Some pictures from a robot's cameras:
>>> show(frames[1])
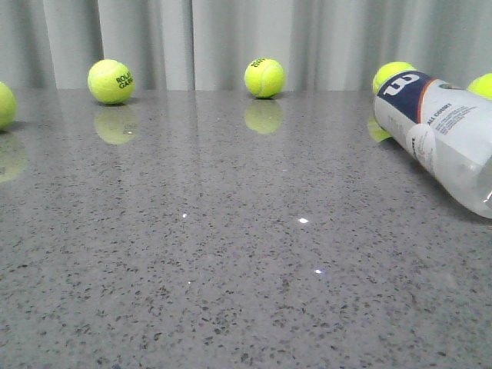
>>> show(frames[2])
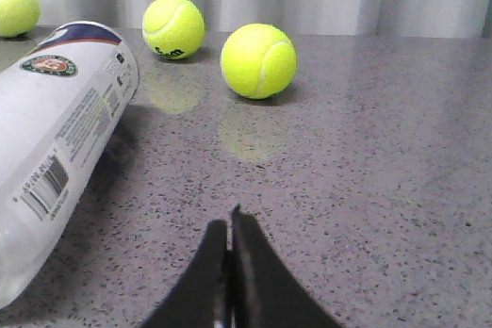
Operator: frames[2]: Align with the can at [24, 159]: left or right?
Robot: That's left.
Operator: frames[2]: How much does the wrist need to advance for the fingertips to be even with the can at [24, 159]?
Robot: I'd say 7.8 centimetres.
